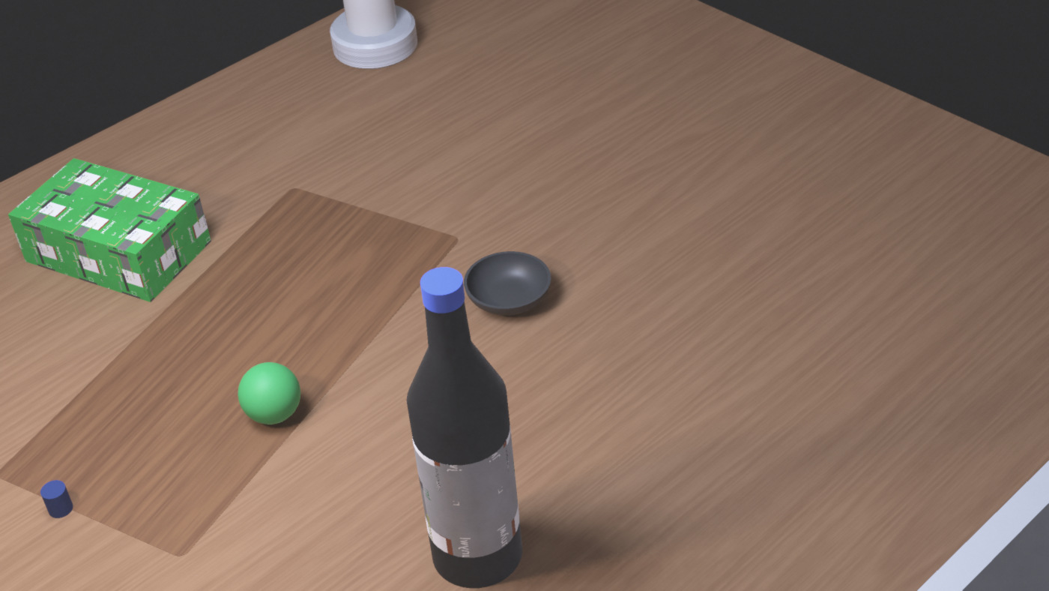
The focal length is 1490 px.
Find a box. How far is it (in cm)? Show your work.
Pixel: (111, 229)
Edge pixels: (24, 200), (197, 255)
Apparent span = √((197 − 24)² + (255 − 200)²) = 182 px
Physical span ≈ 18.7 cm
Depth = focal length × physical span ÷ apparent span = 1490 × 18.7 ÷ 182 = 153.1 cm
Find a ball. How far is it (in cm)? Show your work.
Pixel: (269, 393)
Edge pixels: (238, 393), (300, 393)
Apparent span = 300 − 238 = 62 px
Physical span ≈ 5.5 cm
Depth = focal length × physical span ÷ apparent span = 1490 × 5.5 ÷ 62 = 132.2 cm
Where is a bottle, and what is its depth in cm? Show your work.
Pixel: (463, 445)
Edge pixels: (412, 435), (508, 419)
Apparent span = √((508 − 412)² + (435 − 419)²) = 97 px
Physical span ≈ 7.3 cm
Depth = focal length × physical span ÷ apparent span = 1490 × 7.3 ÷ 97 = 112.1 cm
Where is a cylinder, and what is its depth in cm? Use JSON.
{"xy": [56, 499], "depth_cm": 128.8}
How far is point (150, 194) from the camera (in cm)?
154.1
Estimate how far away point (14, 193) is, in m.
1.668
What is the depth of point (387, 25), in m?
1.805
